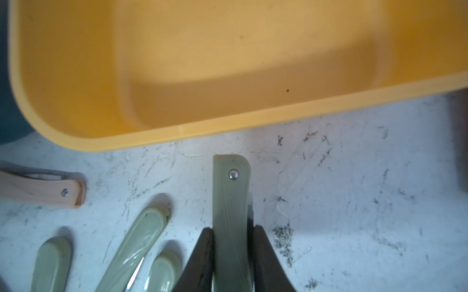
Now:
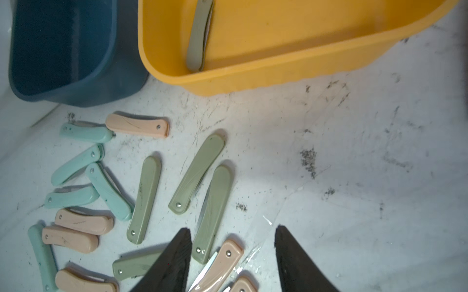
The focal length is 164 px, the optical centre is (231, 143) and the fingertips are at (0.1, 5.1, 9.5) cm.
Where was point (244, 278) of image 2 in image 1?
out of view
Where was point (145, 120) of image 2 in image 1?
[44, 181]
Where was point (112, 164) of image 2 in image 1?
out of view
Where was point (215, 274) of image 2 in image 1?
out of view
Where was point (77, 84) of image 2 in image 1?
out of view
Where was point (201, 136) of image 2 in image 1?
[135, 203]
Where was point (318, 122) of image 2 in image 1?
[294, 187]
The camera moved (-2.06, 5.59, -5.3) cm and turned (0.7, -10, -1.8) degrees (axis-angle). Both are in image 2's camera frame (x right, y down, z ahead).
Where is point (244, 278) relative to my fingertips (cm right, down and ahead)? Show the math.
Same point in image 1: out of view, so can't triangulate
Depth ≈ 16.4 cm
Right of the camera ≈ 1.4 cm
Down from the camera ≈ 12.6 cm
Offset = (right, down, depth) − fingertips = (1.4, 12.6, 16.4) − (0.1, 5.1, 9.5) = (1.3, 7.5, 6.9) cm
Is that point where the fingertips would close? no
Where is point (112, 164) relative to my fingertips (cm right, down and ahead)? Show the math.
Same point in image 1: out of view, so can't triangulate
Depth ≈ 23.5 cm
Right of the camera ≈ -17.1 cm
Down from the camera ≈ 2.8 cm
Offset = (right, down, depth) − fingertips = (-17.1, 2.8, 23.5) − (0.1, 5.1, 9.5) = (-17.2, -2.3, 14.0) cm
Is that point where the fingertips would close? no
